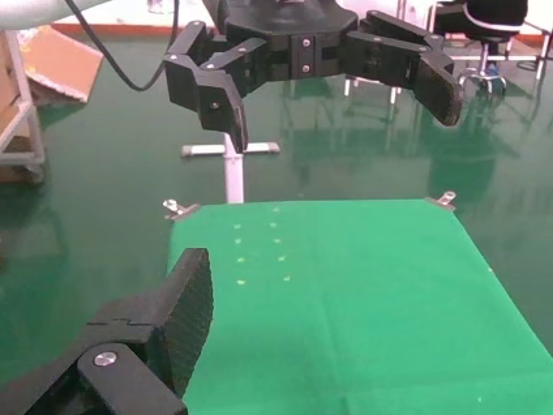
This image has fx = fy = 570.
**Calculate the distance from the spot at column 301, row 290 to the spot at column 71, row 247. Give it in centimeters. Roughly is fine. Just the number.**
155

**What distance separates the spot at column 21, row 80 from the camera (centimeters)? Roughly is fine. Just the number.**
264

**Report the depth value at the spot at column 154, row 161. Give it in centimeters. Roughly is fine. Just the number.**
295

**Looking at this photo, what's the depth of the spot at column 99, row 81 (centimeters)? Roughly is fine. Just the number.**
411

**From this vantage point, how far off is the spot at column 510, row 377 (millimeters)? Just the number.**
780

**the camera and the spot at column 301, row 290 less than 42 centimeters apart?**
no

